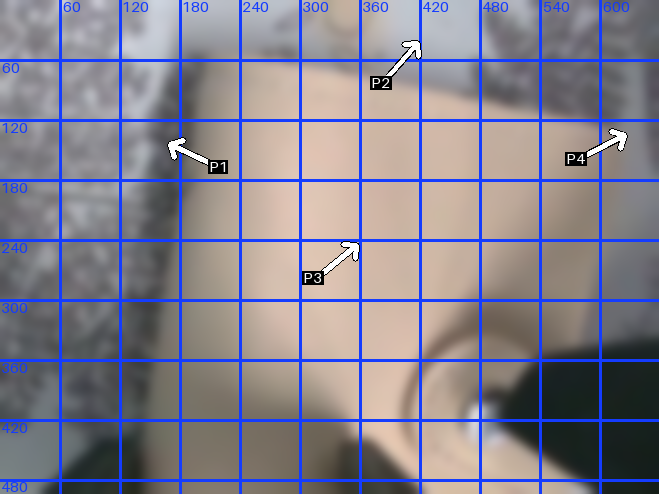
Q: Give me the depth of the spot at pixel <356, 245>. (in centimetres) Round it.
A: 14 centimeters from the camera.
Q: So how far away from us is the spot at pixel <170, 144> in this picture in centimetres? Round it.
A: I'd estimate 14 centimeters.
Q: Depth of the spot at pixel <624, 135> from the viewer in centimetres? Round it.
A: Somewhere near 19 centimeters.
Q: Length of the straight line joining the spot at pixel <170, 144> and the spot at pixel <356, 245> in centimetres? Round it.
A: About 3 centimeters apart.
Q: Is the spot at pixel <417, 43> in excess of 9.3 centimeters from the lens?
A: Yes
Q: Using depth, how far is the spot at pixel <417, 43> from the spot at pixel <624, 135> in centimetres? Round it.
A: Roughly 5 centimeters in a straight line.
